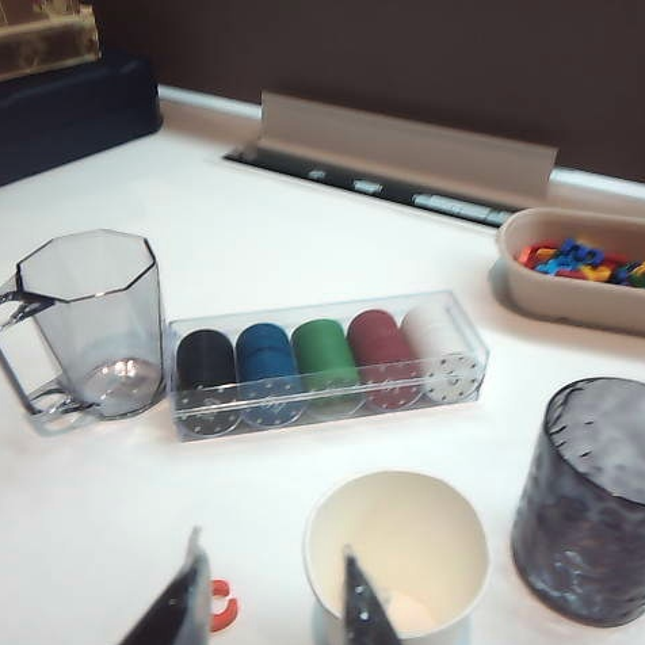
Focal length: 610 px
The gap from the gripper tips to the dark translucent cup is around 11 inches.
